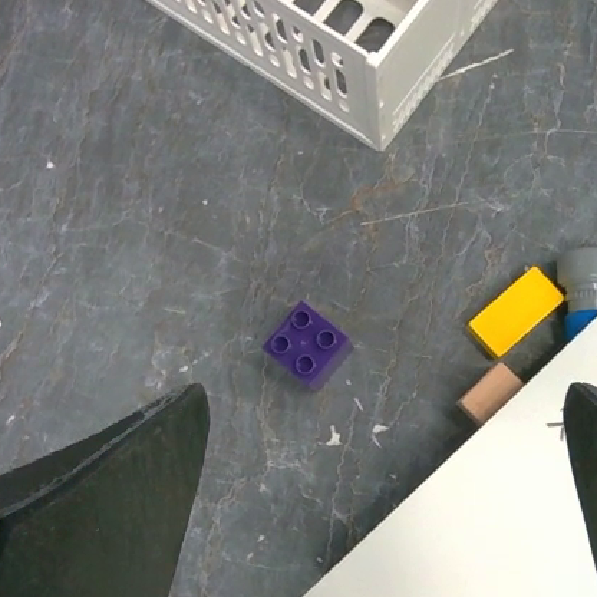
Length of the yellow brick at [533, 296] (longest side)? Use cm.
=> 5.1
Teleop here, how wide is the small purple brick at [309, 343] so I can set the jaws? Use cm.
=> 3.4
The yellow brick at [533, 296] — how wide is it in reality? Use cm.
=> 2.5
dist the yellow brick at [533, 296] to the small purple brick at [309, 343]? Use cm.
=> 12.4
